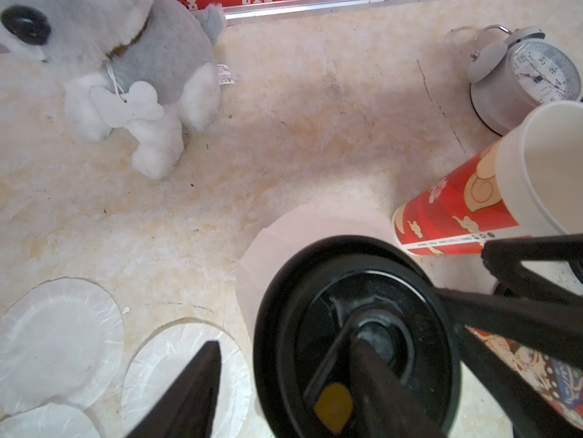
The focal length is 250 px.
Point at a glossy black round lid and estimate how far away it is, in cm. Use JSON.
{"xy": [350, 289], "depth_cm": 9.6}
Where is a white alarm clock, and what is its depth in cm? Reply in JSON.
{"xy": [522, 74], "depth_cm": 31.8}
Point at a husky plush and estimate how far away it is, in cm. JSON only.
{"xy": [111, 39], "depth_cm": 16.5}
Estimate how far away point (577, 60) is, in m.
0.407
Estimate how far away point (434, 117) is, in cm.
35.1
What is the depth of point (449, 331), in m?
0.096
